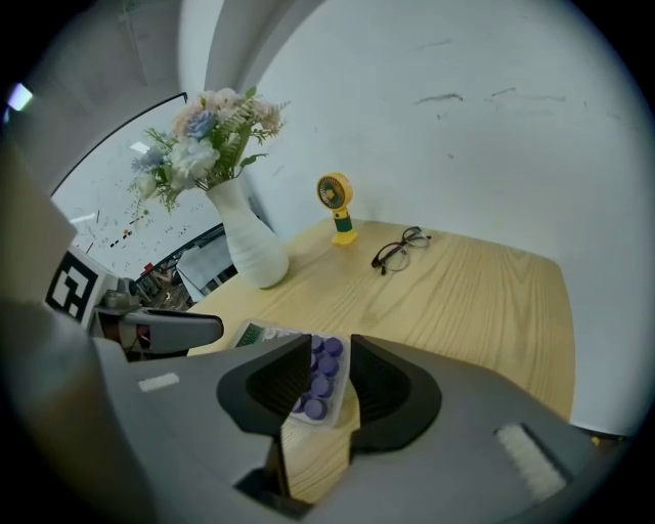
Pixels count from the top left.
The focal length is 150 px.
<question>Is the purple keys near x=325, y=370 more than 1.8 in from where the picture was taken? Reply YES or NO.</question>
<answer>YES</answer>
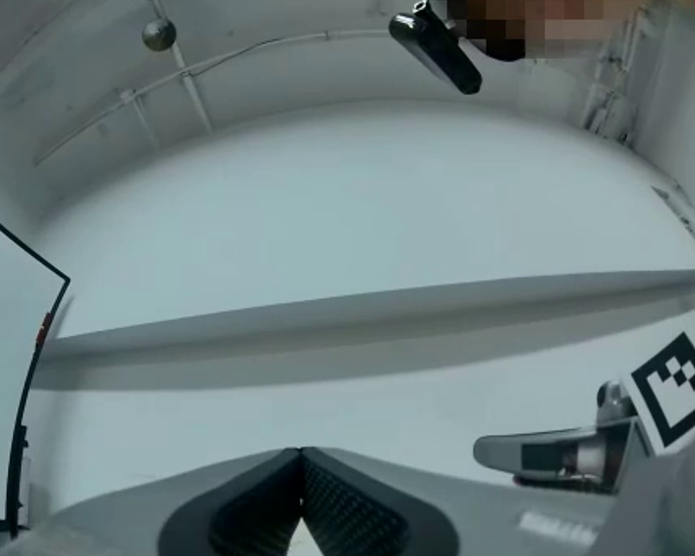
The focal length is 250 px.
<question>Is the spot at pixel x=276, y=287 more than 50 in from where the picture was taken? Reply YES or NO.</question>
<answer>NO</answer>
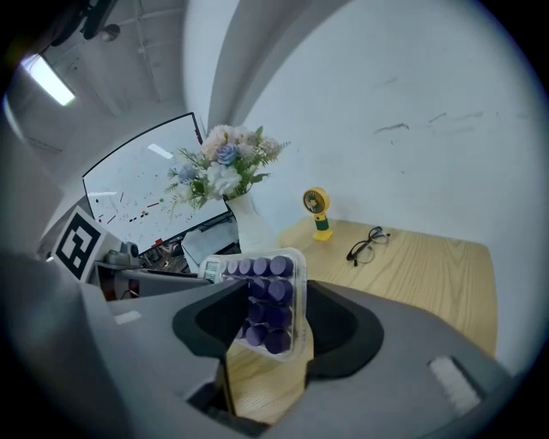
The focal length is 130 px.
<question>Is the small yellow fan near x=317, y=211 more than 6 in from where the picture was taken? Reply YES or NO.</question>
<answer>YES</answer>
